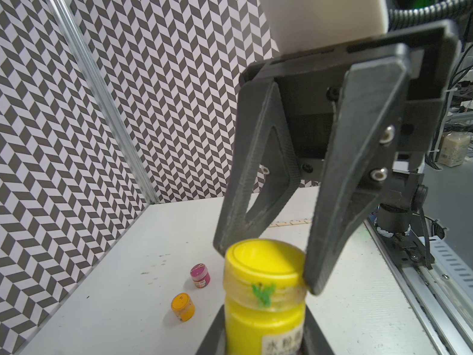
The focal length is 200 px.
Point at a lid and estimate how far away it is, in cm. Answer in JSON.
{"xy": [181, 300], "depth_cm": 37.2}
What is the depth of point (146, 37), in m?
0.565
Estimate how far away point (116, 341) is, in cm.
36.9
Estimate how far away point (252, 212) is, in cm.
11.3
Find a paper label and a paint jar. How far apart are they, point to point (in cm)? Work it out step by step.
Paper label: at (281, 345), depth ~ 7.0 cm
Paint jar: at (263, 284), depth ~ 6.8 cm
Offset in the image plane ~ 2.1 cm
Depth offset = 7.0 - 6.8 = 0.2 cm
Distance = sqrt(offset in the image plane**2 + depth offset**2) = sqrt(2.1**2 + 0.2**2) = 2.1 cm
